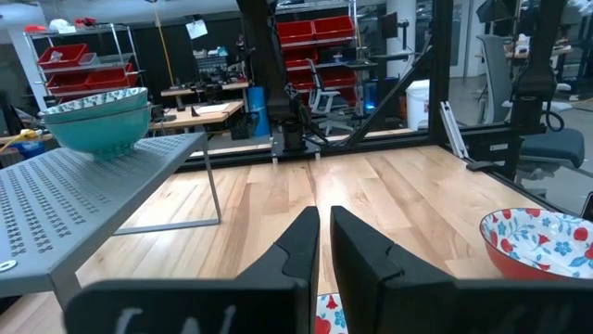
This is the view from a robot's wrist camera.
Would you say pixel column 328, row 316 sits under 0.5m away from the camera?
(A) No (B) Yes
(B)
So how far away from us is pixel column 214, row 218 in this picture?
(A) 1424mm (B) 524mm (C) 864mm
(B)
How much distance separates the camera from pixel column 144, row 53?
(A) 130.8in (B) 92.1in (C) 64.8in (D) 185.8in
(D)
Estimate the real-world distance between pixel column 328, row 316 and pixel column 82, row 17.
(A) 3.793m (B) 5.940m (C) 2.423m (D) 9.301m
(B)
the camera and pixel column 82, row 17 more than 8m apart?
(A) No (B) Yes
(A)
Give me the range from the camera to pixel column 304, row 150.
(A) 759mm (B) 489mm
(A)
